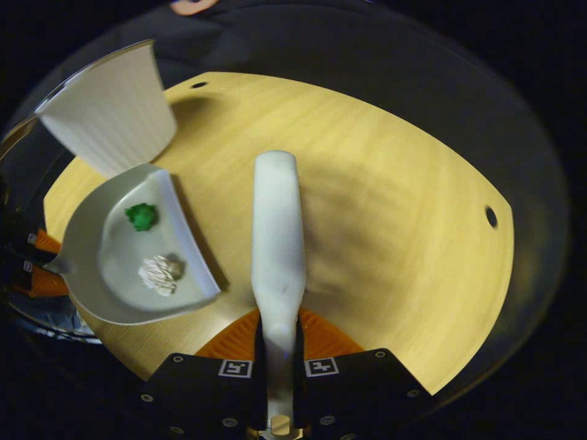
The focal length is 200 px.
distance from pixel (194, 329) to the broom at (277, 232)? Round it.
15 cm
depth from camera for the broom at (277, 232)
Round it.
11 cm
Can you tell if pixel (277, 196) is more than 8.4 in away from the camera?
no
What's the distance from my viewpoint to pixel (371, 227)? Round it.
21 cm
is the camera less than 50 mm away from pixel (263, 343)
no
